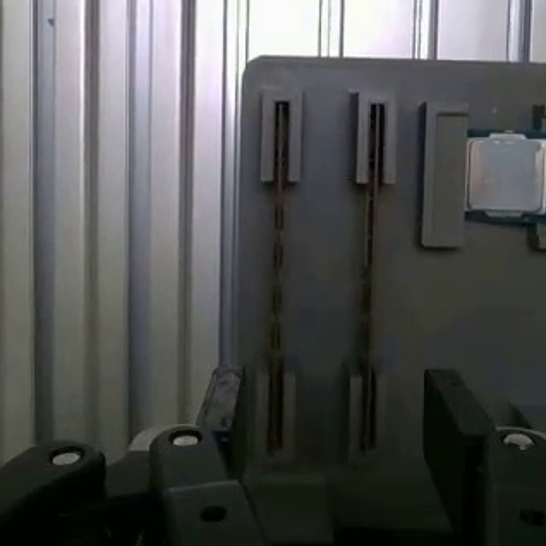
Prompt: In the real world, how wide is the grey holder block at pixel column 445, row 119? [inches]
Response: 0.7 in

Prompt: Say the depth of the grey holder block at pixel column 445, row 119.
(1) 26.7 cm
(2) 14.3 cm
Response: 1

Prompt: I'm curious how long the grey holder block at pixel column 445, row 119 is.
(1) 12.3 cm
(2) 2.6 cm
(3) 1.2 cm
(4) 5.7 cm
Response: 4

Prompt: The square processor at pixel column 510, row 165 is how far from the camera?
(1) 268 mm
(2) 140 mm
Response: 1

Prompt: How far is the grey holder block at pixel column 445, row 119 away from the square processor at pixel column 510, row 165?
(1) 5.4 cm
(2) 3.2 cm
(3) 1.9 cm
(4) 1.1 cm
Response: 2

